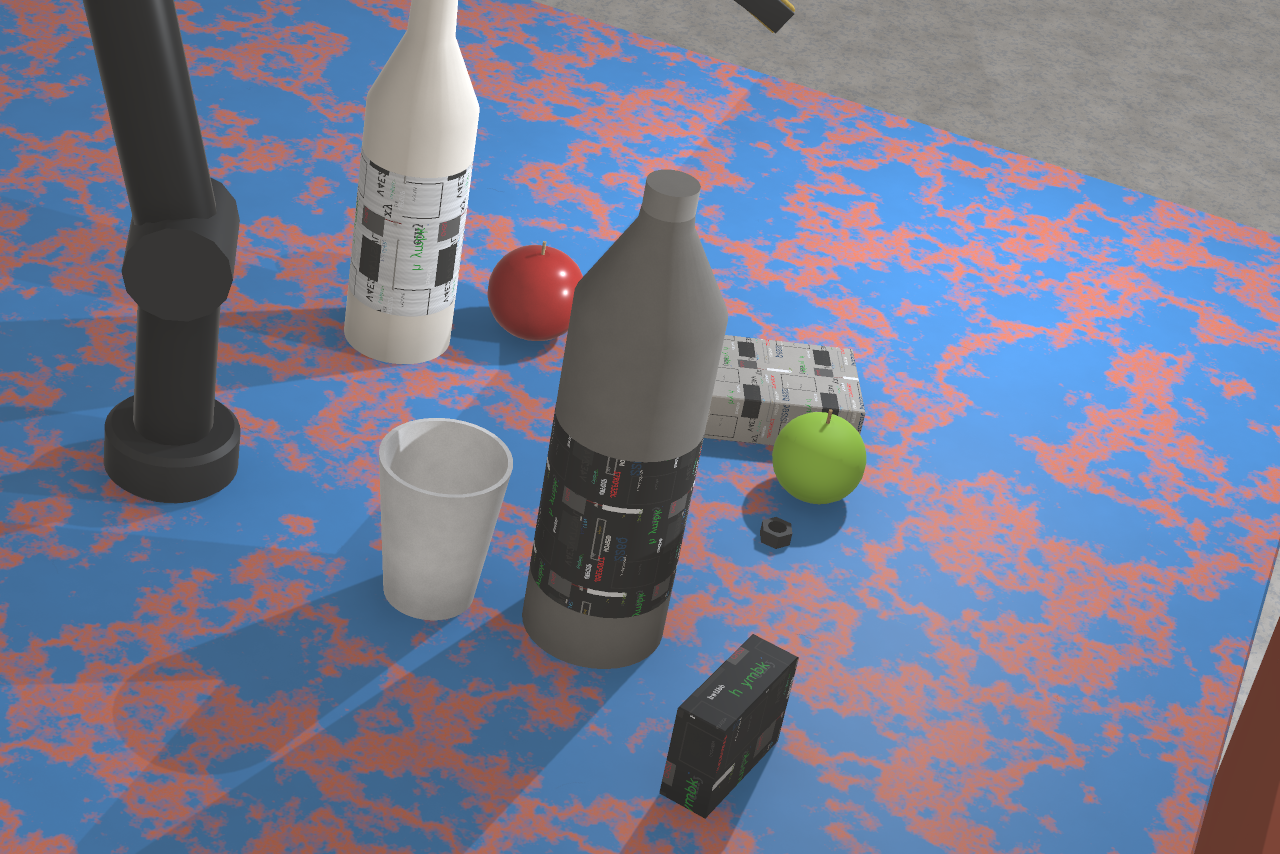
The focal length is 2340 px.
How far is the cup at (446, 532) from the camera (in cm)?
141.6
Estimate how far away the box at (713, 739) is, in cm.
134.2
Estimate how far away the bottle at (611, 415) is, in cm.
133.3
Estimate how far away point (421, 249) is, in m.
1.594
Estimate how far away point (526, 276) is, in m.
1.655
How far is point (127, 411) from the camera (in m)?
1.491
